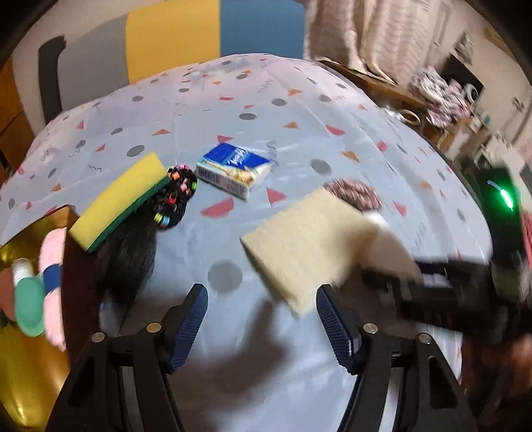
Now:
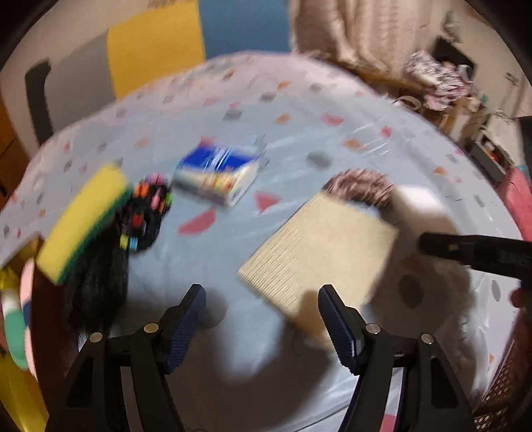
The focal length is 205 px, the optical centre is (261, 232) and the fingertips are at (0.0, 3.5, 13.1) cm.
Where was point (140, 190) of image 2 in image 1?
[171, 176]
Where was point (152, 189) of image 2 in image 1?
[181, 178]
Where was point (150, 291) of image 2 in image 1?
[176, 260]
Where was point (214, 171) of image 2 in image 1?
[235, 168]
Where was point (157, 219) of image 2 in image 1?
[184, 202]
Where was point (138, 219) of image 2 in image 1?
[172, 201]
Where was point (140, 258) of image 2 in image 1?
[167, 233]
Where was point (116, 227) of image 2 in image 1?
[153, 206]
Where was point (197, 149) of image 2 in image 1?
[219, 147]
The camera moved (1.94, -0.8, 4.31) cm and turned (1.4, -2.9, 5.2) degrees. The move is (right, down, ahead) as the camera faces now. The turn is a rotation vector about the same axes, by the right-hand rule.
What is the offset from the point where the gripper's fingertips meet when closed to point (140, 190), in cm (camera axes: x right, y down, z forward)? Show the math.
Match in image 1: (171, 176)
Lens distortion: too large to triangulate
Estimated depth: about 15.8 cm
Right of the camera: about -10.8 cm
Down from the camera: about -3.8 cm
From the fingertips = (right, down, depth) - fingertips = (-10.8, -3.8, 15.8) - (0.0, 3.5, 13.1) = (-10.8, -7.3, 2.7) cm
Between the fingers? no
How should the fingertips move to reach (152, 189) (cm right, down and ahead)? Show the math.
Match in image 1: (181, 178)
Lens distortion: too large to triangulate
Estimated depth: about 16.5 cm
Right of the camera: about -10.0 cm
Down from the camera: about -3.9 cm
From the fingertips = (right, down, depth) - fingertips = (-10.0, -3.9, 16.5) - (0.0, 3.5, 13.1) = (-10.0, -7.4, 3.4) cm
Between the fingers? no
